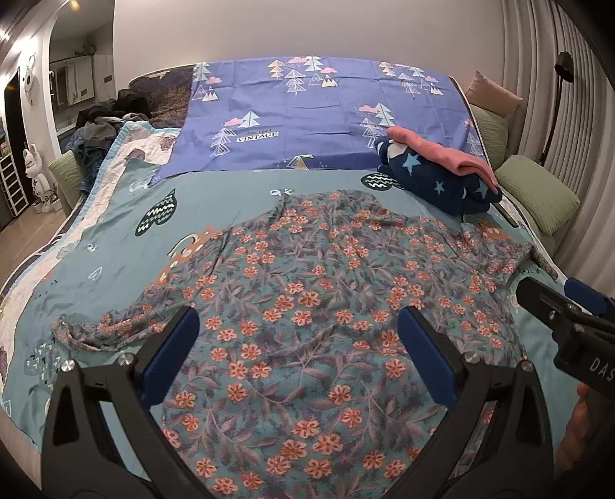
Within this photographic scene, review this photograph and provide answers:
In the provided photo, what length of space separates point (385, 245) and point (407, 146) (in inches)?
12.55

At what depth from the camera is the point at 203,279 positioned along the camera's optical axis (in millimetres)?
285

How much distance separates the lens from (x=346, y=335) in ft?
0.715

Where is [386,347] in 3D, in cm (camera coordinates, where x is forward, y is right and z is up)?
(20.1, 8.6, -10.1)

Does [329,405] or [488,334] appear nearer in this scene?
[329,405]

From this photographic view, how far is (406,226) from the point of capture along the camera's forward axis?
1.196 ft

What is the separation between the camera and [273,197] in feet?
1.446

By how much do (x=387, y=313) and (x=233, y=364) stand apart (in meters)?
0.163

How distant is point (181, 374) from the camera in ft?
0.610

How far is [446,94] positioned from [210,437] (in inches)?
60.51

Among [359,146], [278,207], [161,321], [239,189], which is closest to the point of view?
[161,321]

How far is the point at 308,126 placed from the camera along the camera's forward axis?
0.844 metres

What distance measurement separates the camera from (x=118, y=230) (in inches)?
21.50

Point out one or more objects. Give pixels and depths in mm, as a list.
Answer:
- folded pink garment [442, 150]: 364 mm
- teal sheet [127, 246]: 485 mm
- purple sheet [308, 111]: 898 mm

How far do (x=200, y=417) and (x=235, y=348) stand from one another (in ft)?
0.260

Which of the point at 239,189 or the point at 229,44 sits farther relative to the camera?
the point at 229,44

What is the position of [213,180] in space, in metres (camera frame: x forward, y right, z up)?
(0.577, -0.221, 0.163)

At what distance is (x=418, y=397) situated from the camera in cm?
14.4
